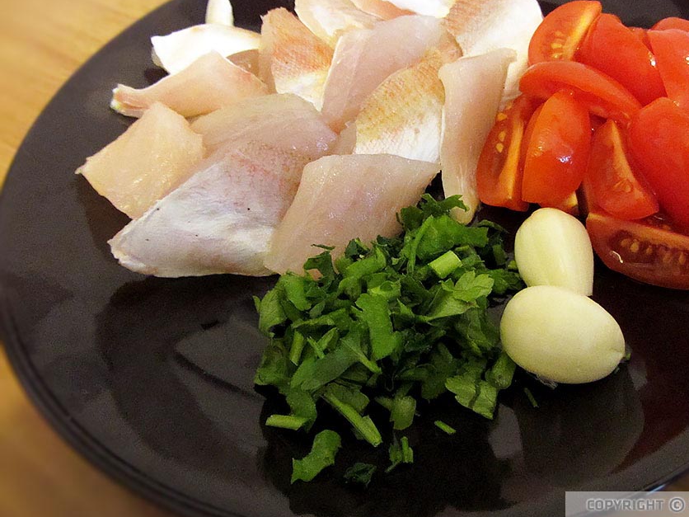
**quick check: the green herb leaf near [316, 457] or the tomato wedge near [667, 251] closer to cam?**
green herb leaf

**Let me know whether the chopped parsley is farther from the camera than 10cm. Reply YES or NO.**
YES.

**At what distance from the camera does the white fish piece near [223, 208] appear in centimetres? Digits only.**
23.8

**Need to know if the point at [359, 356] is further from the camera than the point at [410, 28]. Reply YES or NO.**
NO.

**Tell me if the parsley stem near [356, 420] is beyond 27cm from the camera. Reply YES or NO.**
NO.

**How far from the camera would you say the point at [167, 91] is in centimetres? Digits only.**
27.1

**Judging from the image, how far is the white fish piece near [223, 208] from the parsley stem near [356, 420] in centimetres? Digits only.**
6.5

